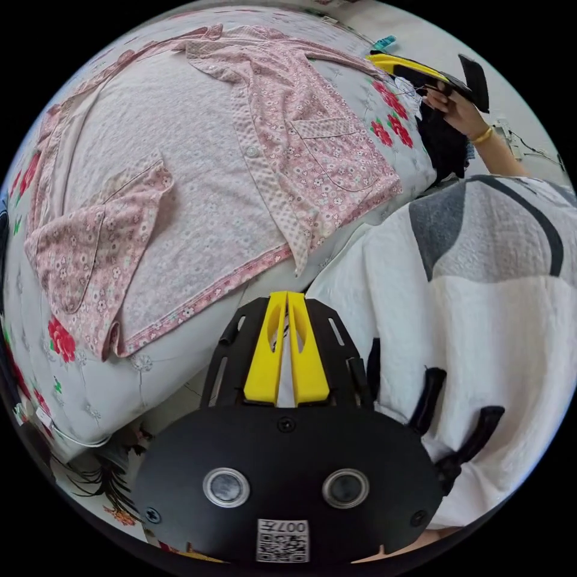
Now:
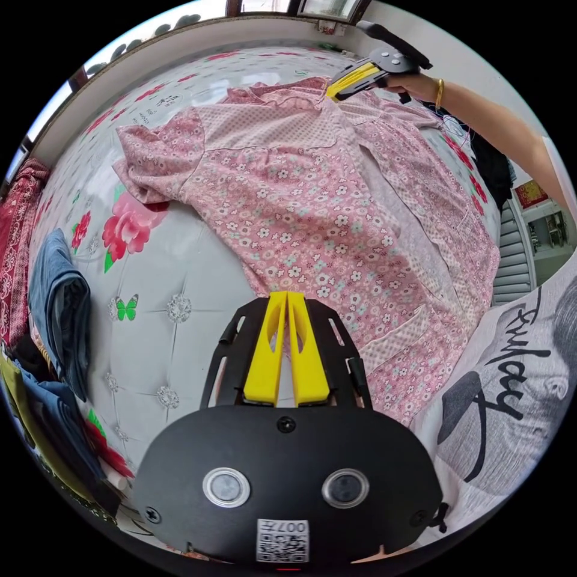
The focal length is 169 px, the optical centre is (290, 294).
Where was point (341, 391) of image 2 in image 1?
on the gripper
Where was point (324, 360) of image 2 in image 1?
on the gripper
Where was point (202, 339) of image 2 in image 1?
out of view
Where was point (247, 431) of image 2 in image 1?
on the gripper
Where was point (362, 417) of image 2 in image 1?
on the gripper
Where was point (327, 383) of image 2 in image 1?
on the gripper
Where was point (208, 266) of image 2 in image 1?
out of view
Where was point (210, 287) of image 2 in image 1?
out of view
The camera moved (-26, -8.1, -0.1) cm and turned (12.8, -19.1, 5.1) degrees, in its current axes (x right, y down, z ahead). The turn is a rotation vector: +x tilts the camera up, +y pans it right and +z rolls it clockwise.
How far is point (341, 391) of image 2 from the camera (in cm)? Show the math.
Same point in image 1: it moves with the camera, so can't triangulate
Depth by eye ~ 6.1 cm
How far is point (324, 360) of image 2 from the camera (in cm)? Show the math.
Same point in image 1: it moves with the camera, so can't triangulate
Depth by eye ~ 7.4 cm
